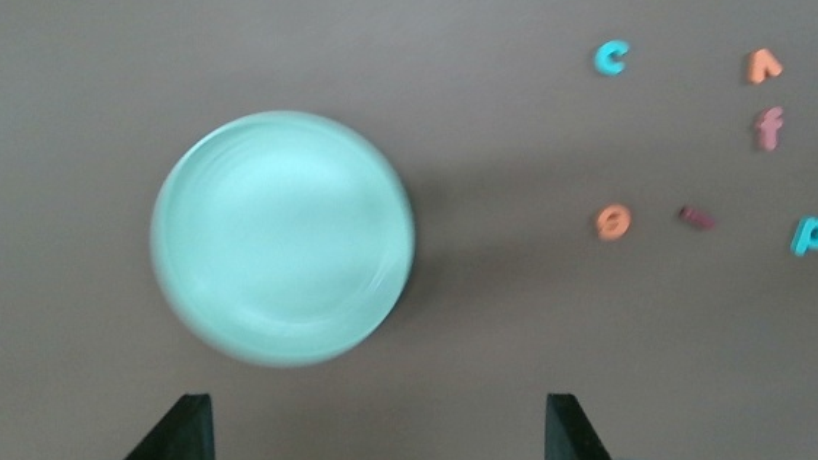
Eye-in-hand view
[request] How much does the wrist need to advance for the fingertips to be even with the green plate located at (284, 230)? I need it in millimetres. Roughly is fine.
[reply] Looks like 288 mm.
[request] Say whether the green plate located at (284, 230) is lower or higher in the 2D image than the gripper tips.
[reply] The green plate located at (284, 230) is higher in the 2D image.
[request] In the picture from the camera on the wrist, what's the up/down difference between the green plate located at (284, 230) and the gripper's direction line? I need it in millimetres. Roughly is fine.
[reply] Should be 7 mm up.
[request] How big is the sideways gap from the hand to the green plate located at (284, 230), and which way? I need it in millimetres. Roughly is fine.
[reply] Roughly 95 mm left for the green plate located at (284, 230).
